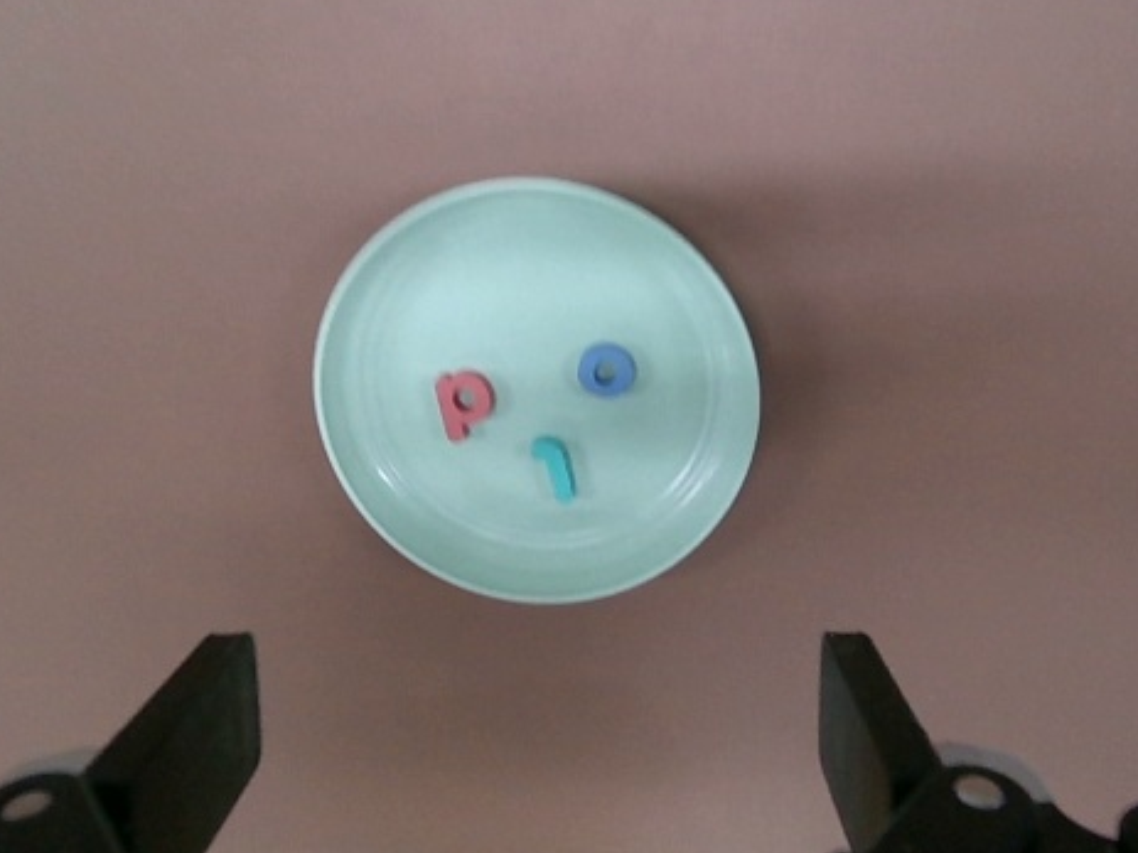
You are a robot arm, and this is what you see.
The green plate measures 8 inches across.
